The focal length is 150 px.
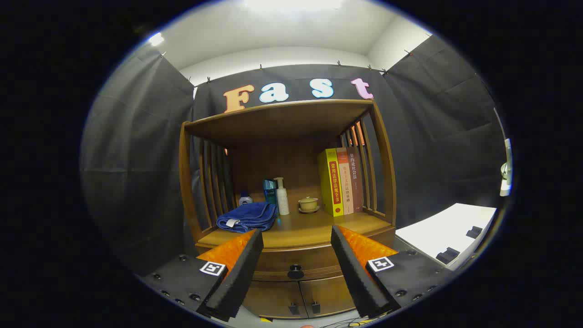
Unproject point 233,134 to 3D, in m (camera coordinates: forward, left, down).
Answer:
(0.512, 0.229, -0.152)

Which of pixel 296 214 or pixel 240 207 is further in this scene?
pixel 296 214

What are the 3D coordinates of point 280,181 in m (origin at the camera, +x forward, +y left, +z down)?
(0.660, 0.065, 0.056)

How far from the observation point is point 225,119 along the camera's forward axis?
37.8cm

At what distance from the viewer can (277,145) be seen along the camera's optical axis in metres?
0.720

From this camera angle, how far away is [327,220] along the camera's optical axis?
0.486 meters

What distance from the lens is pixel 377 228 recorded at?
12.73 inches

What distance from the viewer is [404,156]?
911 mm

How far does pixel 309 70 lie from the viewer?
38.79 inches

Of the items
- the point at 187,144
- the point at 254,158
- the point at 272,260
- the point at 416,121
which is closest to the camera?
the point at 272,260

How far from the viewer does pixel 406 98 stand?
3.042ft

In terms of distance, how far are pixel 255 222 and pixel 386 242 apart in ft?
1.295

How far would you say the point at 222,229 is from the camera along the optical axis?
0.443 meters

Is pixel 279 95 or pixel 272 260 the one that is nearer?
pixel 272 260

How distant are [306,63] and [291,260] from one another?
1545 mm

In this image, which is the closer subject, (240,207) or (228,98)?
(240,207)

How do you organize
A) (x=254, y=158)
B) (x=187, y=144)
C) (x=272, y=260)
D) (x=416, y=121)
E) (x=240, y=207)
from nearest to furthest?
(x=272, y=260) < (x=187, y=144) < (x=240, y=207) < (x=254, y=158) < (x=416, y=121)

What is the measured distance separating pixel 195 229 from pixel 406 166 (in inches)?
51.08

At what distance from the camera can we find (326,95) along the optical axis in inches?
37.95

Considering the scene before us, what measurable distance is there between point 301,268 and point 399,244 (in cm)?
41.0

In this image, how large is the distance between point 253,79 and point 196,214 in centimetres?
119.6

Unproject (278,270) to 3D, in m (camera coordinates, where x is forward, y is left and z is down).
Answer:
(0.309, 0.045, 0.306)

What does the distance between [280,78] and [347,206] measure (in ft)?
3.746
